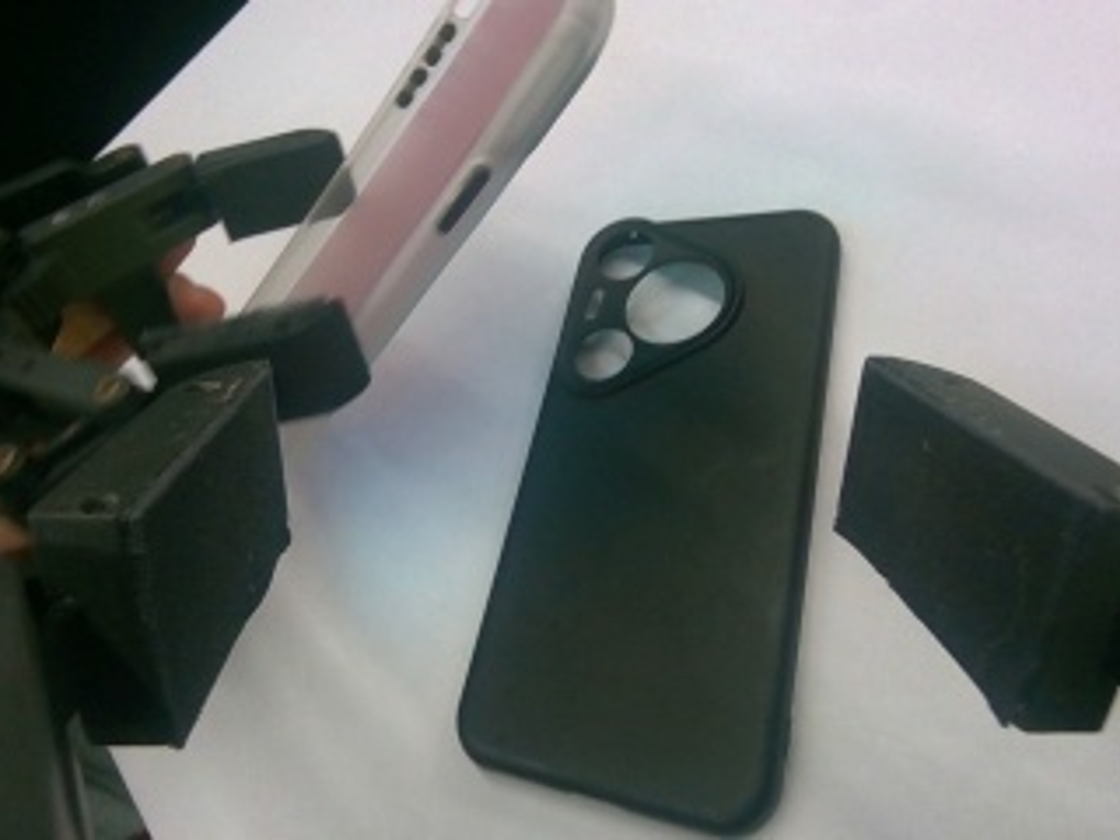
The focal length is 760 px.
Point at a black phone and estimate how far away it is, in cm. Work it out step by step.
Pixel: (663, 526)
Edges: (518, 495), (810, 527)
Size in pixels = sqrt((810 - 518)**2 + (527 - 495)**2) = 294 px
True size ~ 7.5 cm
Distance = focal length * true size / size in pixels = 760 * 7.5 / 294 = 19.4 cm
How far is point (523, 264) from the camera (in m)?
0.267
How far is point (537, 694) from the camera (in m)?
0.182
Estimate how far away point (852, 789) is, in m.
0.154
